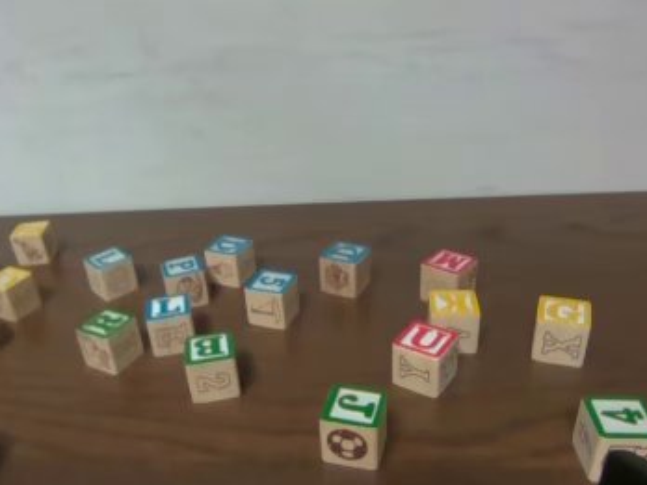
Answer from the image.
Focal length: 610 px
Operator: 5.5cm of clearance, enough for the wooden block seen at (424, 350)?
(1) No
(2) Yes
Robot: (2) Yes
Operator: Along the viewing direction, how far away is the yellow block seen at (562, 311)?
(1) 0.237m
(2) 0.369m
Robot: (2) 0.369m
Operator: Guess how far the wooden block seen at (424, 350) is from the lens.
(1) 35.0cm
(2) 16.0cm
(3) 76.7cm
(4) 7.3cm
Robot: (1) 35.0cm
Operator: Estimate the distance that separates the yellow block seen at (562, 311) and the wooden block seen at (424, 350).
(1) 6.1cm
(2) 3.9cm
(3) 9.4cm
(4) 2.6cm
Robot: (3) 9.4cm
